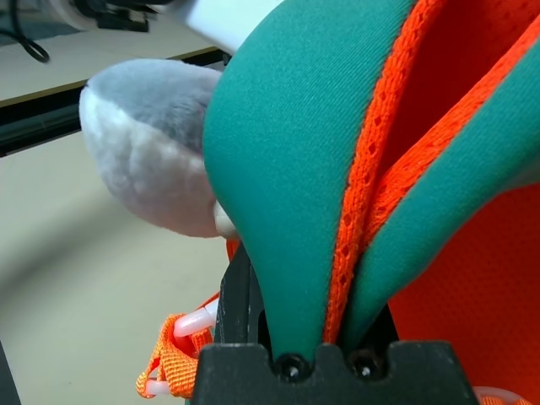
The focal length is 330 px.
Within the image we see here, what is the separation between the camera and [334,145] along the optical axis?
62 mm

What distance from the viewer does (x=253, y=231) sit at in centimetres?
7.4

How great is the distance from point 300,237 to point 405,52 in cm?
3.8

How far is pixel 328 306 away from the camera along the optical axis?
68 mm

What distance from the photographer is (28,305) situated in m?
0.314

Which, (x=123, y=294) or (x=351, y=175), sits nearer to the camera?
(x=351, y=175)

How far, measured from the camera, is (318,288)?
0.221 ft

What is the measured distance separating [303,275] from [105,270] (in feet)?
1.076

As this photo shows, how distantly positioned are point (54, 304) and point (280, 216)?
0.330 m

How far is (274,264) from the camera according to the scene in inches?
2.84

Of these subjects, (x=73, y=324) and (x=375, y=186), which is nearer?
(x=375, y=186)

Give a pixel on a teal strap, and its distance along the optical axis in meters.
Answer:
(287, 169), 0.066 meters

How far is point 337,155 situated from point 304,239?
1.8 cm

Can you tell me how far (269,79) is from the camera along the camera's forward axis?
0.215 ft

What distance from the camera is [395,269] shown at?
0.062 meters

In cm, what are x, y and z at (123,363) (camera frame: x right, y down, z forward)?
(-10.9, 12.6, 25.9)

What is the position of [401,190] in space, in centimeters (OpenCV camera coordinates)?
(2.4, -0.2, 6.0)
